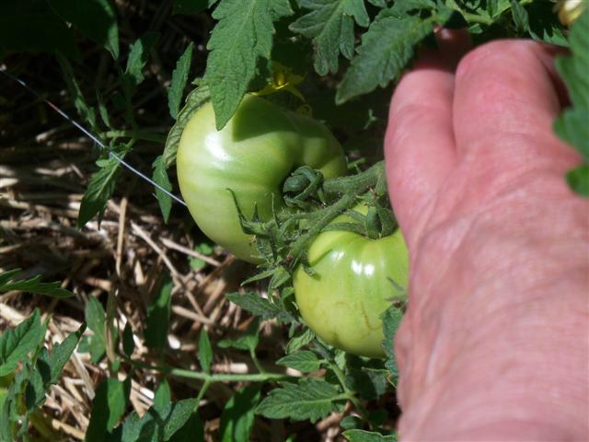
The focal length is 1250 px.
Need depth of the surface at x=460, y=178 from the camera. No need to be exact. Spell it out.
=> Forty-two centimetres
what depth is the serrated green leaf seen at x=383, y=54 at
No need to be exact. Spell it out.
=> Forty-five centimetres
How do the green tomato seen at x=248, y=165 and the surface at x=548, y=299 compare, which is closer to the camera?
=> The surface at x=548, y=299
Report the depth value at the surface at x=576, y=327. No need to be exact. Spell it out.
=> Thirty-seven centimetres
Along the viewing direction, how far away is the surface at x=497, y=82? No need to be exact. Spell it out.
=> Forty-two centimetres
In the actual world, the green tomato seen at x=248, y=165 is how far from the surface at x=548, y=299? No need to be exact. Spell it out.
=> Twenty-two centimetres
